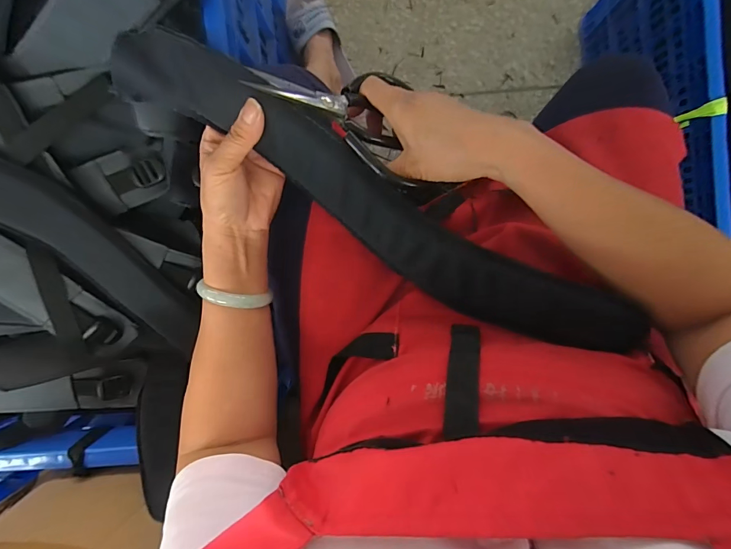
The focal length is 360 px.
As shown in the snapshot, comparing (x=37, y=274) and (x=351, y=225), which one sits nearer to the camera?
(x=351, y=225)

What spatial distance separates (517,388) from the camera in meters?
0.270

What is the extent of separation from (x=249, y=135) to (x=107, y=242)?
0.976 feet

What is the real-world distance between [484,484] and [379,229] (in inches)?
8.38

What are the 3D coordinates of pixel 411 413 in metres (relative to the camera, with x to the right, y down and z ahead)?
(0.036, 0.109, 0.283)

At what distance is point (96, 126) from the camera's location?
426 millimetres

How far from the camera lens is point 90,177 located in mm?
440

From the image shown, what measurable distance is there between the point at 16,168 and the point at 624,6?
0.922 m

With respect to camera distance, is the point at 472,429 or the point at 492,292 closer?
the point at 472,429

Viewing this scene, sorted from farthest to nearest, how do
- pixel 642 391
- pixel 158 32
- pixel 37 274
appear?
pixel 37 274 → pixel 642 391 → pixel 158 32

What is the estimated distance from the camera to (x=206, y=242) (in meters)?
0.321

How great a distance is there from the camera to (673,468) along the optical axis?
18.5 centimetres

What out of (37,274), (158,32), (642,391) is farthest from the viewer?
(37,274)

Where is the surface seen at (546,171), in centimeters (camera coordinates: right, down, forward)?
(13.7, -7.8, 27.6)

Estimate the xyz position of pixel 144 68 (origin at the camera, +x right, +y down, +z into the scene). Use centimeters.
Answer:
(-15.8, -14.8, 26.0)

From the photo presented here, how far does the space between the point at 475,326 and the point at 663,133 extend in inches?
10.63

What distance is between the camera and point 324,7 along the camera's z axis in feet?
2.430

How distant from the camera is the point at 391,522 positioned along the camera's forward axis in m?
0.197

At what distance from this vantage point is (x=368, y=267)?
0.379 meters

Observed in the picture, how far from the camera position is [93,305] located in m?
0.458

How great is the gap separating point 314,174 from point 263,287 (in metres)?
0.119

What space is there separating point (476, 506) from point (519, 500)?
0.022m

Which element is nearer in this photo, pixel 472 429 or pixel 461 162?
pixel 472 429
